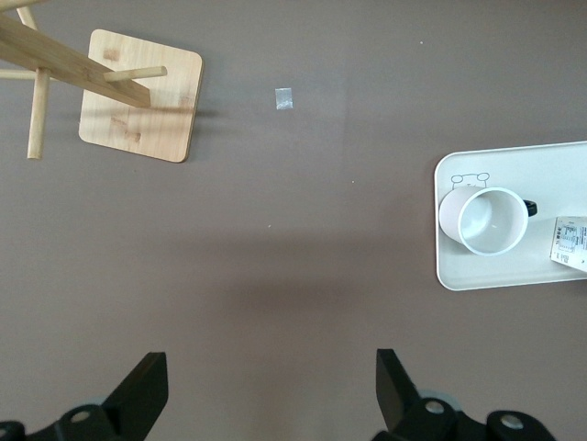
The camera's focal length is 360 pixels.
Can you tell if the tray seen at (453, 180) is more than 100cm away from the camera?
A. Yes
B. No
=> B
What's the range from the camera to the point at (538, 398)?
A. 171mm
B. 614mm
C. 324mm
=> B
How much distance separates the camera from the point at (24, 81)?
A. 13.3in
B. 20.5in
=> B
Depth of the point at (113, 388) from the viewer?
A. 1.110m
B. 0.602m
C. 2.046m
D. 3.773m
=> B
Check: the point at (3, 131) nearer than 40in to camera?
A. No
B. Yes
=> B
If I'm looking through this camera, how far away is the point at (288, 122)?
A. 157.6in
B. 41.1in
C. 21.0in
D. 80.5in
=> C
